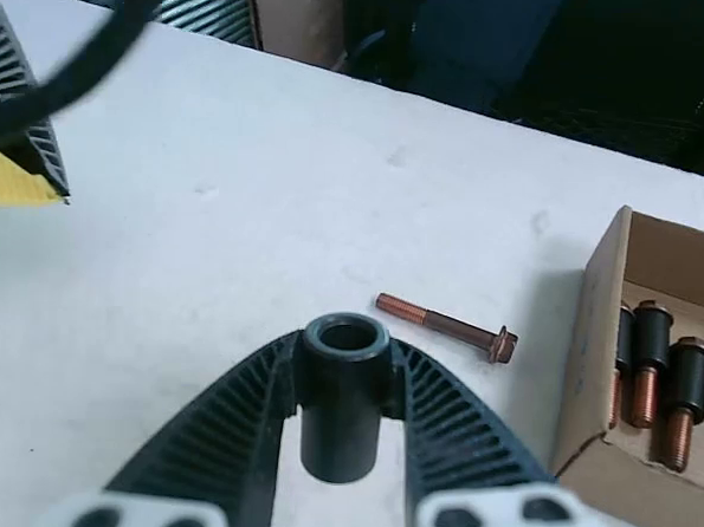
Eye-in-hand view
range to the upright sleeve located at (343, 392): 4.8 in
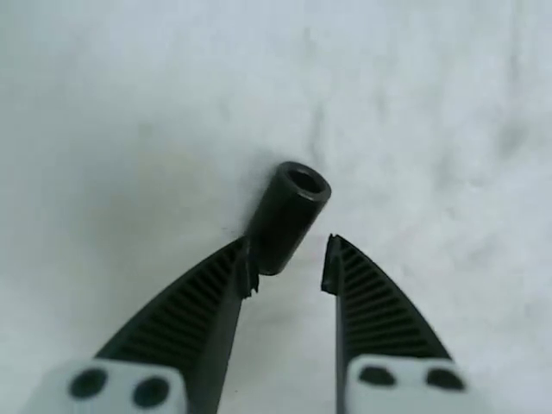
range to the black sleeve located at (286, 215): 4.6 in
